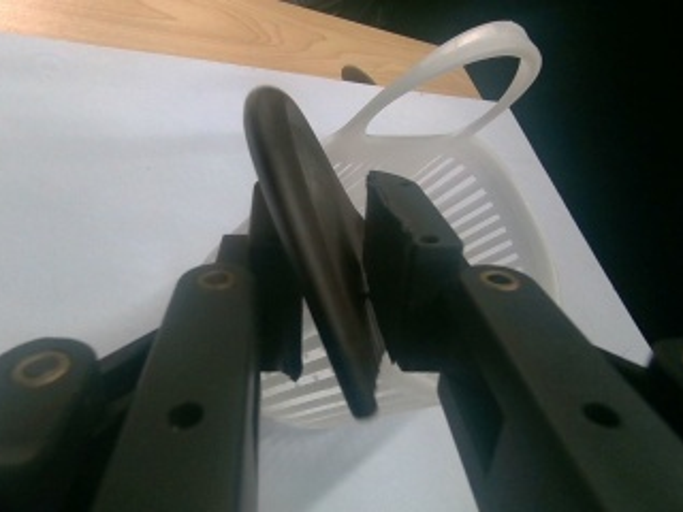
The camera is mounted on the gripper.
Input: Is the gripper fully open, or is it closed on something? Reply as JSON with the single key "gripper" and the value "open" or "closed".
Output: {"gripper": "closed"}
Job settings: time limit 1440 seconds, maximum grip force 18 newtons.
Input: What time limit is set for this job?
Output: The time limit is 1440 seconds.
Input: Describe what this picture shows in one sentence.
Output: A black two-fingered gripper holds a dark, elongated object above a white slotted plastic basket with a handle, which sits on a white surface.
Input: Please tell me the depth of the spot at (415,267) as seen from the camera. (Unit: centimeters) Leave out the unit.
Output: 8.6
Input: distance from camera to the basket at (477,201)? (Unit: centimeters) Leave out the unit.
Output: 23.0
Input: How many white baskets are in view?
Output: There is one white basket in view.
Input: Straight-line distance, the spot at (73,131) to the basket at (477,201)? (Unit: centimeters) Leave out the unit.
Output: 18.7
